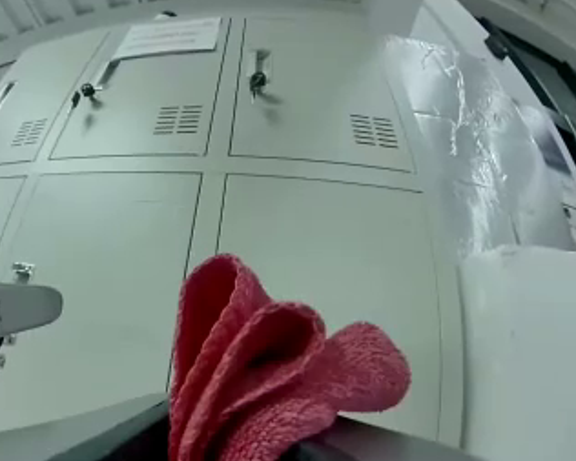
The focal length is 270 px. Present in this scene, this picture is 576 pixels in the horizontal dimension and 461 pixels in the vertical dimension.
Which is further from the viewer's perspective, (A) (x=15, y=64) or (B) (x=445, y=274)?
(A) (x=15, y=64)

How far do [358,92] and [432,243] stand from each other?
272 mm

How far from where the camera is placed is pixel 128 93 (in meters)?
0.397

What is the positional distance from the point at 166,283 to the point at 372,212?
25.9cm

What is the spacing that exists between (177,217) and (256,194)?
0.326 ft

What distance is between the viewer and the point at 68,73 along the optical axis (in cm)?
41.9

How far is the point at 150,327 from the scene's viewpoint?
0.247 m

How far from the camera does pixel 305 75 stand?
1.500 feet

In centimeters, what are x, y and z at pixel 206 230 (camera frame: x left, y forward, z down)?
(9.2, 30.5, -0.1)

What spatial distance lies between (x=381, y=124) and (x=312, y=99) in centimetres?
11.2

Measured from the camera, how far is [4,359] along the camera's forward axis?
189 mm

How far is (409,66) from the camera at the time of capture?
65.5 cm

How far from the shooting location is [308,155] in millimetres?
375

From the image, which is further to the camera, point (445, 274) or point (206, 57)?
point (206, 57)

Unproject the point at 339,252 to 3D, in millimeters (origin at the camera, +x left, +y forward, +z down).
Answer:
(-59, 319, 24)

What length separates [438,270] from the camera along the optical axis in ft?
1.082

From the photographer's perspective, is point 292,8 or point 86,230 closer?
point 86,230
